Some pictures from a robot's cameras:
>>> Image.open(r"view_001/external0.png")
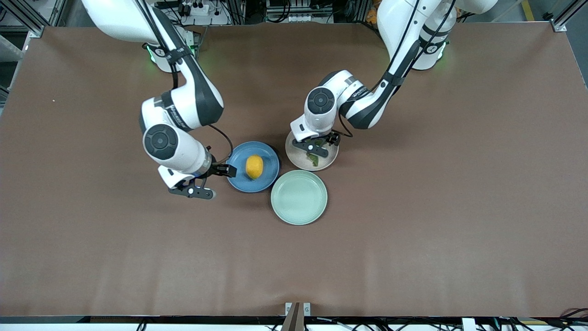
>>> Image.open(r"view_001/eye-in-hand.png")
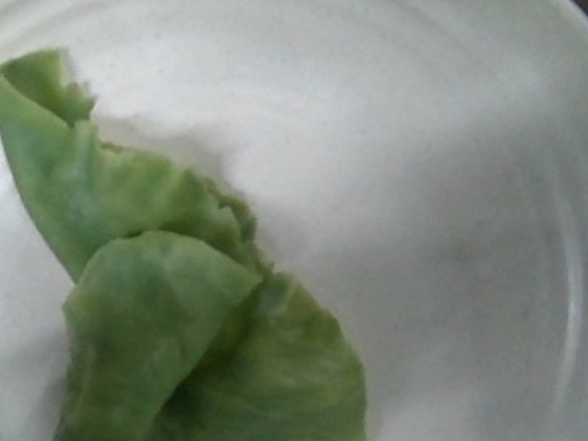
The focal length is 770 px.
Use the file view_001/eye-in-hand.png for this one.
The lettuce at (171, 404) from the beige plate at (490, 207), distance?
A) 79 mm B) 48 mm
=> A
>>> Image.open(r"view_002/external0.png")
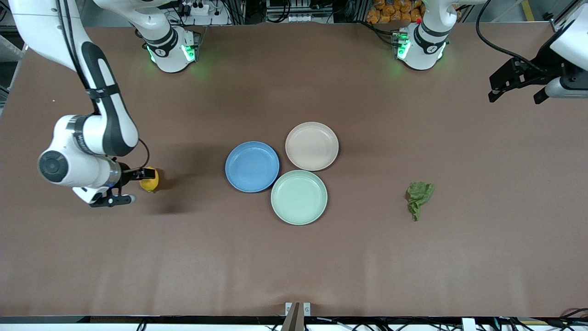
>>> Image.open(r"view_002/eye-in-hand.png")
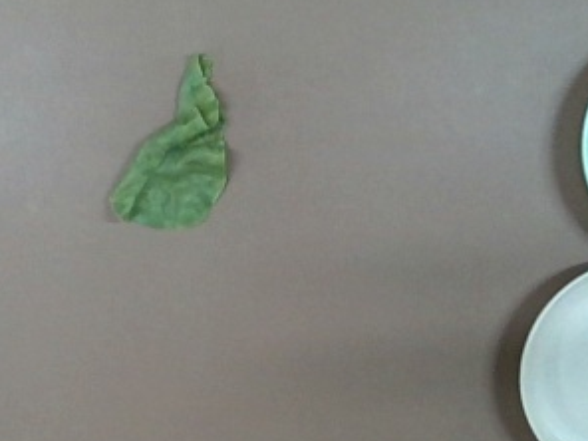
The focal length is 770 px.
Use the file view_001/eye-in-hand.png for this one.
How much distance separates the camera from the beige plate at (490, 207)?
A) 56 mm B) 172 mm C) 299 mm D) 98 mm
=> B
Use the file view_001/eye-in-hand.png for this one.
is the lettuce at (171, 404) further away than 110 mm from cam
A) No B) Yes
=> B
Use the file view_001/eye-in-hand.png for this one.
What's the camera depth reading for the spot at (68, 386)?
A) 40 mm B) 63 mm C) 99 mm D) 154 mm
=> D
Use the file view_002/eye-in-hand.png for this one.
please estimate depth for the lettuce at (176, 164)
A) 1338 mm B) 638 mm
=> B
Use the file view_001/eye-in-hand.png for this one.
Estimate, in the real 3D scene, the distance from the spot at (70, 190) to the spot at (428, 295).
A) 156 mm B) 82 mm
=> B
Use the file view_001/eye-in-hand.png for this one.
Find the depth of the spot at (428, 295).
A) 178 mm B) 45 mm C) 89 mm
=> A
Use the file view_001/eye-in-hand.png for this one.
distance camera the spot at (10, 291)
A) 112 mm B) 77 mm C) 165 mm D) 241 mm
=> C
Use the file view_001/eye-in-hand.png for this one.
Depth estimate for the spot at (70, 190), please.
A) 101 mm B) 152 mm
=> B
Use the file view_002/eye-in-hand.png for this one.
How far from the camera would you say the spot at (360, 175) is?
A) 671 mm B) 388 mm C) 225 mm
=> A
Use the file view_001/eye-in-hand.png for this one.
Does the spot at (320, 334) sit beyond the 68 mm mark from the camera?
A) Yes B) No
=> A
